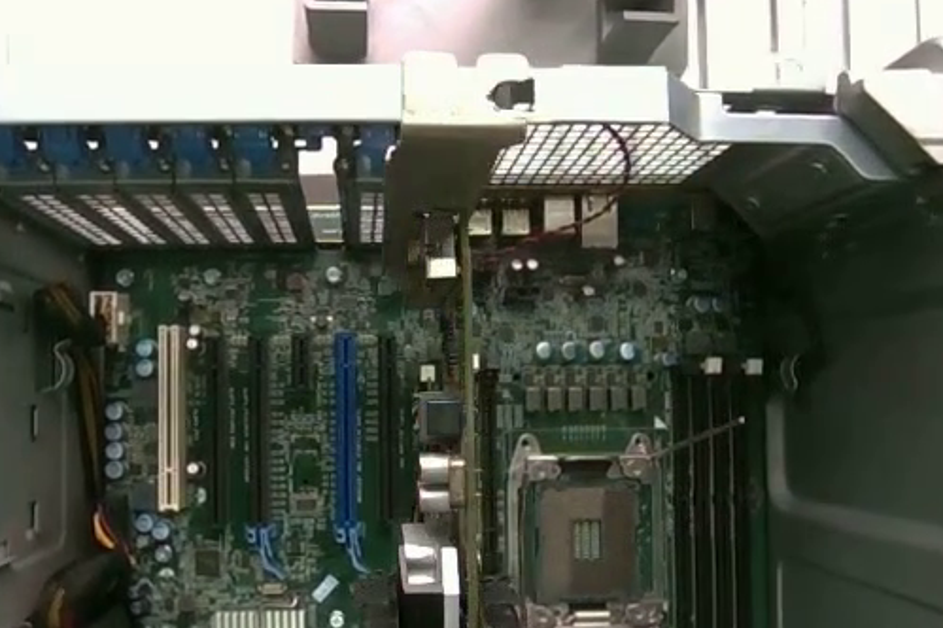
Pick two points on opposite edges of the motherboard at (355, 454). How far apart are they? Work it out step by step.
Real span ≈ 30.6 cm
Endpoints: (104, 472), (736, 427)
Apparent span = √((736 − 104)² + (472 − 427)²) = 634 px
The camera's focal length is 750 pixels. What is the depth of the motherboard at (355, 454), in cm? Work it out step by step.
Depth = focal length × real span ÷ apparent span = 750 × 30.6 ÷ 634 = 36.2 cm
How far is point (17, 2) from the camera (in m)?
0.387
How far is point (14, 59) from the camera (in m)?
0.383
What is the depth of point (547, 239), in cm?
36.1
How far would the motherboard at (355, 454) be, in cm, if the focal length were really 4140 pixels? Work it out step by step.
Depth = focal length × real span ÷ apparent span = 4140 × 30.6 ÷ 634 = 199.8 cm
